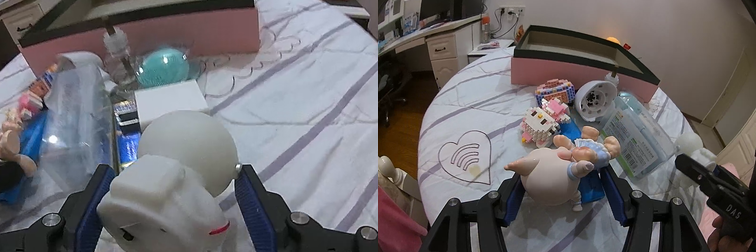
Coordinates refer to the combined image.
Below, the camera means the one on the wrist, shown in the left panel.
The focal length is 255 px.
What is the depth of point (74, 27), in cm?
25.0
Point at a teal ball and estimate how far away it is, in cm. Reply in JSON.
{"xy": [163, 66], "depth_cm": 21.2}
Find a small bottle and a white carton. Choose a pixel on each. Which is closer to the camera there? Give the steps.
Small bottle: at (116, 55), depth ~ 22.7 cm
White carton: at (169, 100), depth ~ 18.3 cm
Comparison: 18.3 < 22.7
Answer: white carton
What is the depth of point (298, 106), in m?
0.176
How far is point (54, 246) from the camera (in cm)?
6.5
